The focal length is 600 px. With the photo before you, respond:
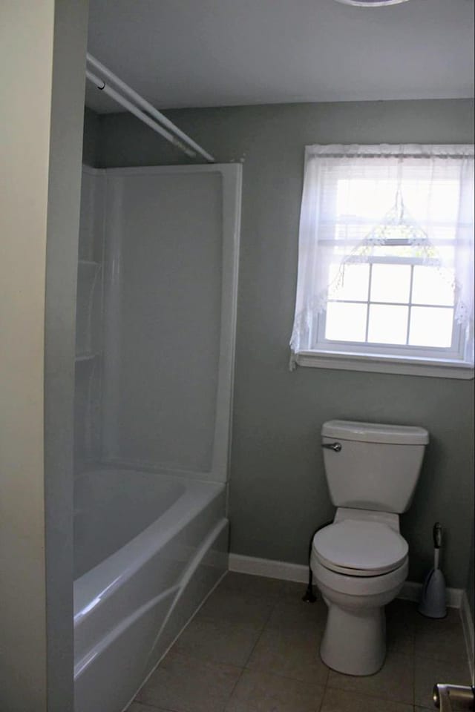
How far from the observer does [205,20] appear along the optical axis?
2016 millimetres

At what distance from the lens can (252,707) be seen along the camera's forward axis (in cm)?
206

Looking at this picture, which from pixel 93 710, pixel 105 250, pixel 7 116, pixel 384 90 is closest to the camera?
pixel 7 116

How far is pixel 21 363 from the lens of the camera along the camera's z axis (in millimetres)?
1320

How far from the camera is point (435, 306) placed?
9.09 feet

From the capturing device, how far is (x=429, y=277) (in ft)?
9.06

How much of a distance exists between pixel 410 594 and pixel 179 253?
78.8 inches

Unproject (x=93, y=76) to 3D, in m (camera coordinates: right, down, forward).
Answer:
(-0.44, -0.85, 1.82)

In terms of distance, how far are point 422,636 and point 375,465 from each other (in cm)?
74

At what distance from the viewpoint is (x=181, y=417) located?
121 inches

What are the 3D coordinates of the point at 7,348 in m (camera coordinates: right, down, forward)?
(-0.51, -0.02, 1.33)

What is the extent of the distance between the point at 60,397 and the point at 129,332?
70.1 inches

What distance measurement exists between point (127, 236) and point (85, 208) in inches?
9.7

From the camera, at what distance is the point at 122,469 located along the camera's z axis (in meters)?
3.08

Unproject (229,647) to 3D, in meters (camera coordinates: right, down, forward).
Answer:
(-0.03, 1.17, 2.41)

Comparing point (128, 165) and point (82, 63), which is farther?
point (128, 165)

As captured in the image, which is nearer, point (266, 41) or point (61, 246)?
point (61, 246)

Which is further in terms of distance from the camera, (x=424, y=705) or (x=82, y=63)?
(x=424, y=705)

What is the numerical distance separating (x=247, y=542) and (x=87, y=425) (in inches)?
40.7

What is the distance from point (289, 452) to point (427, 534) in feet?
2.45

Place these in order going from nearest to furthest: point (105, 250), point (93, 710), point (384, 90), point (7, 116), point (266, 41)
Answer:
point (7, 116) → point (93, 710) → point (266, 41) → point (384, 90) → point (105, 250)

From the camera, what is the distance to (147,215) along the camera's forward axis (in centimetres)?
305

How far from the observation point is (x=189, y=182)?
297 cm
